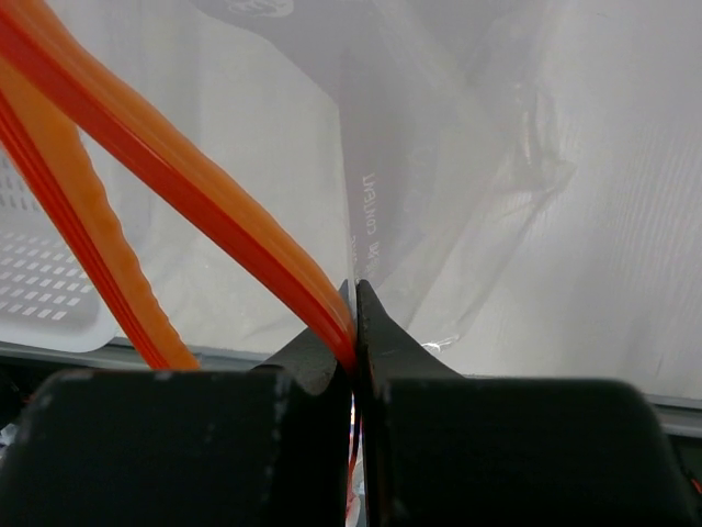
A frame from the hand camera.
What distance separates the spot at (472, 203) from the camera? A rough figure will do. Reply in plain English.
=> Depth: 31 cm.
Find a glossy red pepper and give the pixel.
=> No glossy red pepper in view, so I can't say.
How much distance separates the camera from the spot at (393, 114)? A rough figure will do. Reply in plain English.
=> It's 30 cm away.
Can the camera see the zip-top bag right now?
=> Yes.
